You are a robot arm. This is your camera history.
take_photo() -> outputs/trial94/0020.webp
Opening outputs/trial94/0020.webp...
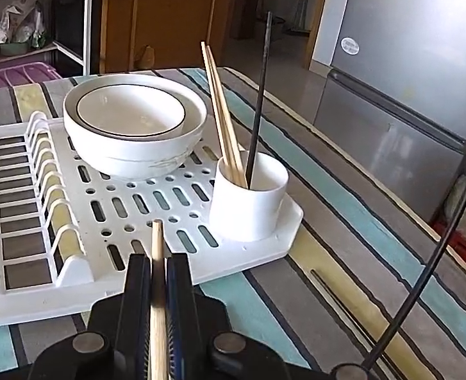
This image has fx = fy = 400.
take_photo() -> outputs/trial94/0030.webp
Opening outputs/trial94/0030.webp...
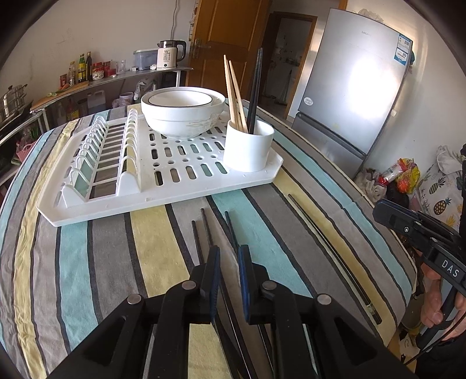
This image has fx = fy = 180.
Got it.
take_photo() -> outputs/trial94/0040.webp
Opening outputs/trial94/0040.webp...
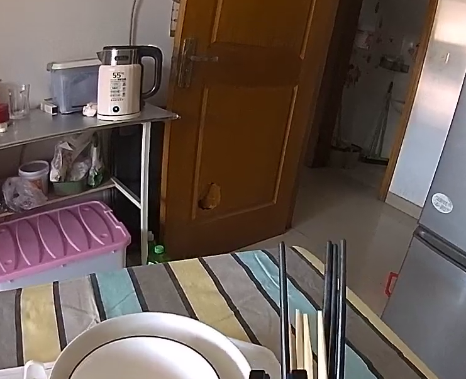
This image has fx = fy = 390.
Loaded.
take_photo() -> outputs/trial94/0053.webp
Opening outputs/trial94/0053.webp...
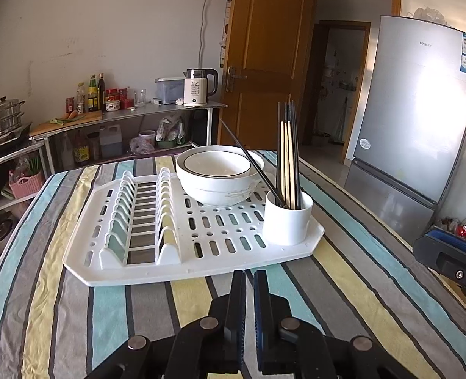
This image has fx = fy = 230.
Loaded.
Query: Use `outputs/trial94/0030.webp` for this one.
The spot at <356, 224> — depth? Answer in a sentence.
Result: Relative to the camera, the spot at <356, 224> sits at a depth of 0.247 m.
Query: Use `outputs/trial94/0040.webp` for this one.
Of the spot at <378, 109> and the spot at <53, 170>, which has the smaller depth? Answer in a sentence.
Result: Looking at the spot at <378, 109> and the spot at <53, 170>, what sits nearer the lens is the spot at <53, 170>.
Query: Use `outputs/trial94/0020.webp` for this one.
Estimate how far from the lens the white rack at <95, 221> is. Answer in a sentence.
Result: From the lens, the white rack at <95, 221> is about 0.363 m away.
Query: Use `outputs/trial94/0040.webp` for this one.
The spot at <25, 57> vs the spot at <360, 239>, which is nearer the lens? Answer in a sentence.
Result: Measured from the camera, the closer of the spot at <25, 57> and the spot at <360, 239> is the spot at <25, 57>.
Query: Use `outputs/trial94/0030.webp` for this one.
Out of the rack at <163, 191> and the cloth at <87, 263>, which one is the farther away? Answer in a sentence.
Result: For the rack at <163, 191> versus the cloth at <87, 263>, the deeper object is the rack.
